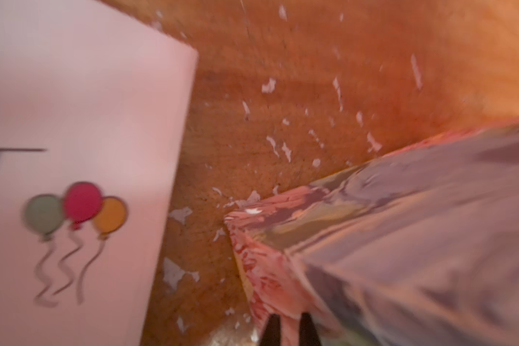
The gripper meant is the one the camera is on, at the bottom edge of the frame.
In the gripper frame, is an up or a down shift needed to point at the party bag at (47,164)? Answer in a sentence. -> You'd move up.
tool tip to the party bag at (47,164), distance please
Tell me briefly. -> 9.5 cm, roughly.
